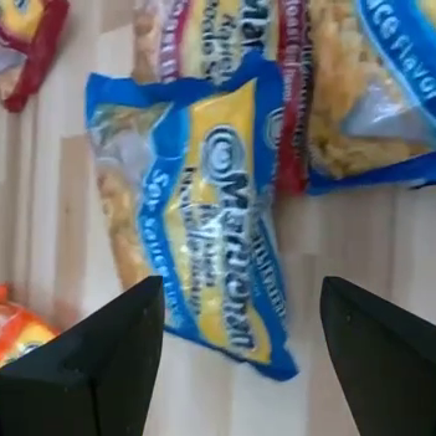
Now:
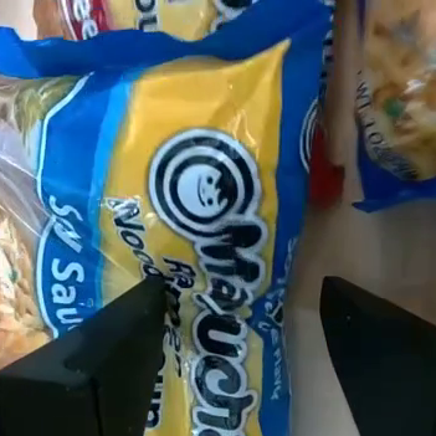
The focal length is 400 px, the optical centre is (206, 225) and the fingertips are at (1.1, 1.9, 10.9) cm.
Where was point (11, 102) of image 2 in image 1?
[133, 121]
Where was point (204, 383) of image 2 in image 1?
[228, 288]
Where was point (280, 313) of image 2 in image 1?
[265, 237]
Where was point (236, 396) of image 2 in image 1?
[246, 295]
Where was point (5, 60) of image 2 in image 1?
[128, 97]
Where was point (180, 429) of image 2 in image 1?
[214, 316]
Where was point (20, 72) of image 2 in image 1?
[136, 103]
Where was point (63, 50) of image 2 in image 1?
[158, 90]
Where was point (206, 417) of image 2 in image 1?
[230, 309]
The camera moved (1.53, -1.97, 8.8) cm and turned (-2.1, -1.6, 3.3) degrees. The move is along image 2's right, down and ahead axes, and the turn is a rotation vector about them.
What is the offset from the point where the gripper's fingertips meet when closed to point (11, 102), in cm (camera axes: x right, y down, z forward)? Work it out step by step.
Same point in image 1: (133, 121)
Lens distortion: small
Corrected for the turn = (133, 121) rotated by (2.1, 1.6, -3.3) degrees = (138, 110)
Disparity in x = 138 - 11 = 127 px
Pixels from centre = 138 - 206 = -68 px
Depth = (focal length * move right - pixels from centre * move ahead) / disparity = (400 * 1.53 - (-68) * 8.8) / 127 = (612 - (-598.4)) / 127 = 1210.4 / 127 = 9.5 cm
Right of the camera = (x - centre x) * depth / focal length = (11 - 206) * 9.5 / 400 = -4.6 cm
Down from the camera = (y - centre y) * depth / focal length = (102 - 225) * 9.5 / 400 = -2.9 cm
From the fingertips = (right, down, depth) - fingertips = (-4.6, -2.9, 9.5) - (1.1, 1.9, 10.9) = (-5.7, -4.8, -1.4) cm
Between the fingers? no
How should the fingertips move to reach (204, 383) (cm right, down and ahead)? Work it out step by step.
Same point in image 1: (228, 288)
Lens distortion: small
Corrected for the turn = (228, 288) rotated by (2.1, 1.6, -3.3) degrees = (242, 271)
Disparity in y = 271 - 383 = -112 px
Pixels from centre = 271 - 225 = 46 px
Depth = (focal length * move down - pixels from centre * move ahead) / disparity = (400 * (-1.97) - 46 * 8.8) / (-112) = (-788 - 404.8) / (-112) = -1192.8 / (-112) = 10.7 cm
Right of the camera = (x - centre x) * depth / focal length = (204 - 206) * 10.7 / 400 = -0.1 cm
Down from the camera = (y - centre y) * depth / focal length = (383 - 225) * 10.7 / 400 = 4.2 cm
From the fingertips = (right, down, depth) - fingertips = (-0.1, 4.2, 10.7) - (1.1, 1.9, 10.9) = (-1.2, 2.3, -0.2) cm
Between the fingers? no
